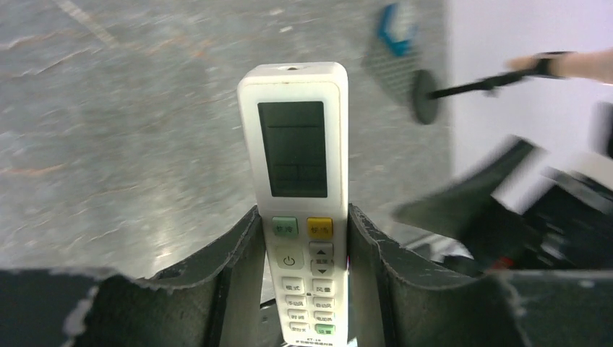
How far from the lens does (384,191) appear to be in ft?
1.856

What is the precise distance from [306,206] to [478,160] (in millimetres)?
767

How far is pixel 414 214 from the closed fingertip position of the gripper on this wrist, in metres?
0.126

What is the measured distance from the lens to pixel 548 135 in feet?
2.174

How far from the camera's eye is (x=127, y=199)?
0.287 metres

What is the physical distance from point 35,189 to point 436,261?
68.1cm

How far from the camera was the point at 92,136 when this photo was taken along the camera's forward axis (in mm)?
269

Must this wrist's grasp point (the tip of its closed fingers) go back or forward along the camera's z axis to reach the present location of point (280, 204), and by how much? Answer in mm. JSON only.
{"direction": "back", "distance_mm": 25}

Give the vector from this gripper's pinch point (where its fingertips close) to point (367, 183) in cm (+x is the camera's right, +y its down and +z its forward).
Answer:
(9.8, -0.2, 38.3)

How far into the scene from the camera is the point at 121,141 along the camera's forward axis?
284mm

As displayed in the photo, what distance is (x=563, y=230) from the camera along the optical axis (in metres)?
0.218

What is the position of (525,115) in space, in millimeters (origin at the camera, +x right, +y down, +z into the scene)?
(478, -130, 688)

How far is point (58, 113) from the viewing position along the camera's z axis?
25.3 cm

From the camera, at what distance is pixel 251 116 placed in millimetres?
108

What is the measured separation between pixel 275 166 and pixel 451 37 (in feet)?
2.617

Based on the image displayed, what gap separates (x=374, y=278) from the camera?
0.303ft

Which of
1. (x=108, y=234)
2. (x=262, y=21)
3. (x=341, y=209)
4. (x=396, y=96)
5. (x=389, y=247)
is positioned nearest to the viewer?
(x=389, y=247)

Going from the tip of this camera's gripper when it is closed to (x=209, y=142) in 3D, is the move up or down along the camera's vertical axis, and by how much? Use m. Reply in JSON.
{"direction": "up", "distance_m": 0.054}

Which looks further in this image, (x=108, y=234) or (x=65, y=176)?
(x=108, y=234)

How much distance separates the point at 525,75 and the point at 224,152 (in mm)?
505

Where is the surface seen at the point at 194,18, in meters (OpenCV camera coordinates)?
(-0.124, -0.166, 0.329)

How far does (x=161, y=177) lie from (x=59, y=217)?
86mm

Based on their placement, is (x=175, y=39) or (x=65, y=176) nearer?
(x=65, y=176)

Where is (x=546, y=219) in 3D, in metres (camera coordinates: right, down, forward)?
(0.175, 0.034, 0.230)

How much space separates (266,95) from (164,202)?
251mm

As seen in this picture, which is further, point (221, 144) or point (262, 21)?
point (262, 21)

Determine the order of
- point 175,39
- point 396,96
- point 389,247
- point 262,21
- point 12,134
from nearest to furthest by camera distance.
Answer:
1. point 389,247
2. point 12,134
3. point 175,39
4. point 262,21
5. point 396,96
